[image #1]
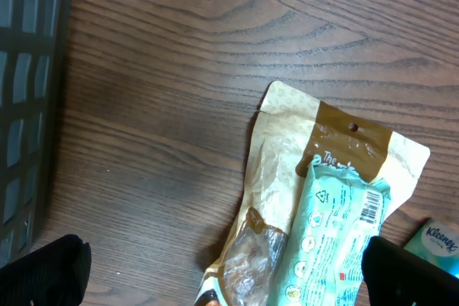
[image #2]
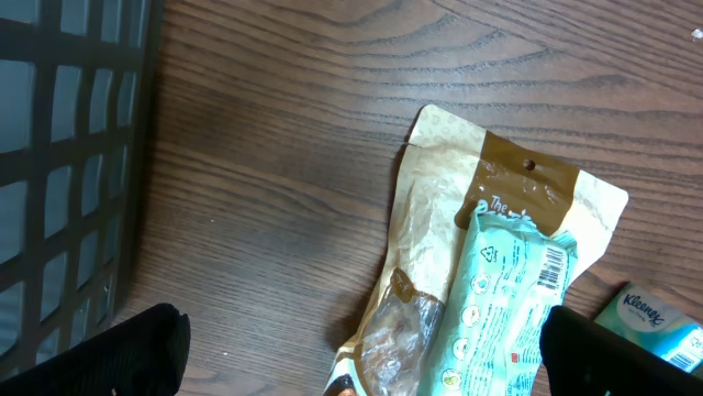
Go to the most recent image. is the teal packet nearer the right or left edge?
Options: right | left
right

